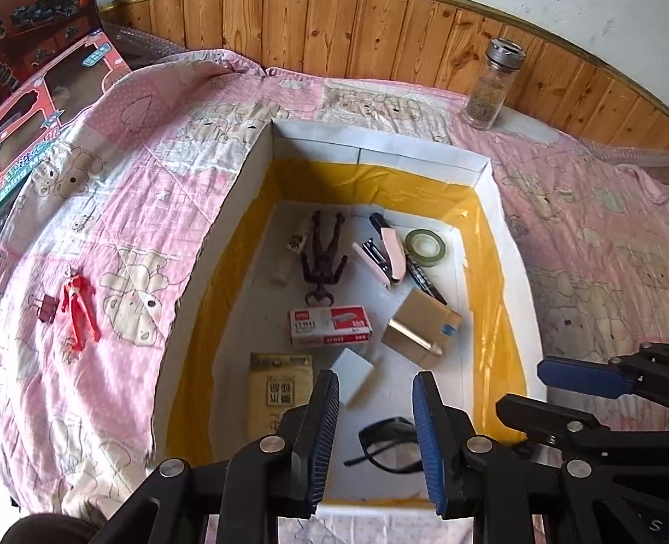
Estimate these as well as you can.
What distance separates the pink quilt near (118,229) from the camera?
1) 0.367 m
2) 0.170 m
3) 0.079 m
1) 0.367 m

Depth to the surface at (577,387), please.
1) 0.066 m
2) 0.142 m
2) 0.142 m

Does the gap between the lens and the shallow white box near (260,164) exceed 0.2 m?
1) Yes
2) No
1) Yes

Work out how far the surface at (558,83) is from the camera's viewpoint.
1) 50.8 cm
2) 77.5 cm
1) 50.8 cm

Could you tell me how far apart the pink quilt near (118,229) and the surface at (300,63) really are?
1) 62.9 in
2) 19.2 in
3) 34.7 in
2) 19.2 in

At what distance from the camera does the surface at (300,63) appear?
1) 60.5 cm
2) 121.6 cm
1) 60.5 cm

